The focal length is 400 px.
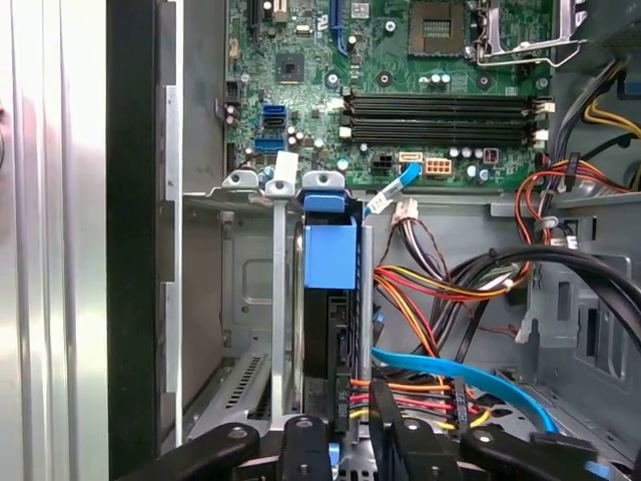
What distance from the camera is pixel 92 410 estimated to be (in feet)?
1.102

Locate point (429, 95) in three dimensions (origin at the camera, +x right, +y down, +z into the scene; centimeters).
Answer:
(8.1, -11.2, 29.4)

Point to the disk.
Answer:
[330,255]

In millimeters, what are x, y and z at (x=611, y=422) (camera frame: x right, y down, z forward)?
(172, 105, 231)

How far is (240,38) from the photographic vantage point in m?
0.303

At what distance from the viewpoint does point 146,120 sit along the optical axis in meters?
0.148

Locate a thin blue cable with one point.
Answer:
(462, 372)

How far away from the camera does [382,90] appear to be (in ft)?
0.989

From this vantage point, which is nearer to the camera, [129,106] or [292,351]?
[129,106]

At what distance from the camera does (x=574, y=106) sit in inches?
11.58

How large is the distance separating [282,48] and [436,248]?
19.4 centimetres

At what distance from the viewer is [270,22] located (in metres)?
0.301

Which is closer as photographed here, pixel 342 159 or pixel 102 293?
pixel 342 159

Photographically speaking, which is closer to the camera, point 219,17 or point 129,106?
point 129,106

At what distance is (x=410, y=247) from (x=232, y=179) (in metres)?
0.165

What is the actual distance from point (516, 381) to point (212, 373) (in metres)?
0.235

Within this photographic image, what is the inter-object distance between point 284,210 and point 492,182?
20.4 centimetres

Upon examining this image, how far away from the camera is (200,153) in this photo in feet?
0.853

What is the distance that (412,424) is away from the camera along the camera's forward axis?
0.367 feet
